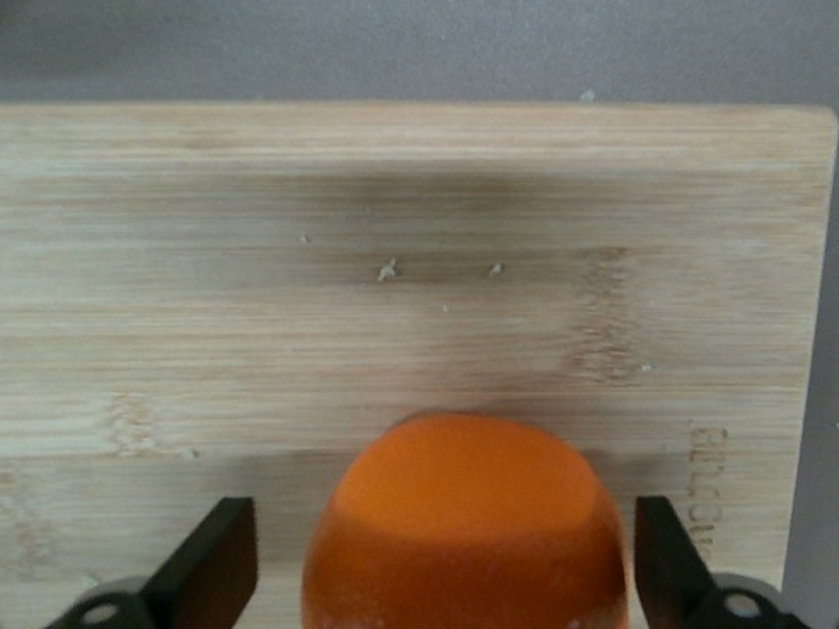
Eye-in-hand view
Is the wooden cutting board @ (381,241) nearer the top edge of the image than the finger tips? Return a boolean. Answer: True.
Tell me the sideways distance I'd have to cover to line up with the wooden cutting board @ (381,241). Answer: Left: 1.6 cm.
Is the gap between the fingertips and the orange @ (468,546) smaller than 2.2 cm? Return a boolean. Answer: False
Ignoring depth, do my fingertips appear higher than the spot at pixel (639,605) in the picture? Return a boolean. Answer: True.
